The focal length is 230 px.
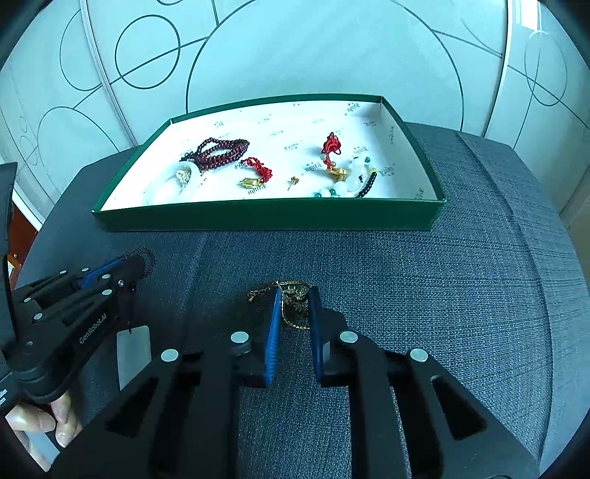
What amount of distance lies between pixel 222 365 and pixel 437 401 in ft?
0.22

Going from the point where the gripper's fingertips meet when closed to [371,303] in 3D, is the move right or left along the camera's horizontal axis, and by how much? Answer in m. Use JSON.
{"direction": "right", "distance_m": 0.048}

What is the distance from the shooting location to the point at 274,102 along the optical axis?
0.28m

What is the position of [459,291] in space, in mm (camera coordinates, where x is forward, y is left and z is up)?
(129, -118, -37)

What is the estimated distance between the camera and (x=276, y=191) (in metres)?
0.20

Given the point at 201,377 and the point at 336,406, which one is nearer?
the point at 201,377

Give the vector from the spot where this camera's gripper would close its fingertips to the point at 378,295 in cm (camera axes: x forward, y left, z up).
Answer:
(0.8, -5.3, 0.0)

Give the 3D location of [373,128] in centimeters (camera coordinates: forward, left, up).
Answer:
(25.8, -10.2, 14.4)

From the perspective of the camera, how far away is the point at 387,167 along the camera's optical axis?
0.21m

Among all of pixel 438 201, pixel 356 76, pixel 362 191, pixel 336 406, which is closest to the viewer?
pixel 336 406

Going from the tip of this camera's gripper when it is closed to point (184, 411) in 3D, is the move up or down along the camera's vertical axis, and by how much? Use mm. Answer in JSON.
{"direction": "down", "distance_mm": 19}

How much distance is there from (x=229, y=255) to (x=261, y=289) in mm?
40

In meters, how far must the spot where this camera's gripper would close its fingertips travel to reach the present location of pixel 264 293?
0.03

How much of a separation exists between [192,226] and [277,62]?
26.9 cm

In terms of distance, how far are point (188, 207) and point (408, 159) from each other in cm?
20.3

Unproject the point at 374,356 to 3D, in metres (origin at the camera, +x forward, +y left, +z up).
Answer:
(0.066, -0.027, -0.039)

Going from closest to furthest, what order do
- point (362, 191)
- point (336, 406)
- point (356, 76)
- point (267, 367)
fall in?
point (267, 367) → point (336, 406) → point (362, 191) → point (356, 76)

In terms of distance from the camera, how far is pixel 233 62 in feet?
0.85

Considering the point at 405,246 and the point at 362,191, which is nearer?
the point at 405,246

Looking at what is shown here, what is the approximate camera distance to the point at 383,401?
1.83 inches

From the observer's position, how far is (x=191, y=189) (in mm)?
199

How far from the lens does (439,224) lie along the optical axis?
0.16 meters

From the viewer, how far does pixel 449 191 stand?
0.18 metres

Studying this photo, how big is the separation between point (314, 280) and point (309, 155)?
143 mm

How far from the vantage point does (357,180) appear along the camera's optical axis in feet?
0.62

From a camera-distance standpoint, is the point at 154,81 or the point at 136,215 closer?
the point at 136,215

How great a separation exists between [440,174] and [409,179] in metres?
0.05
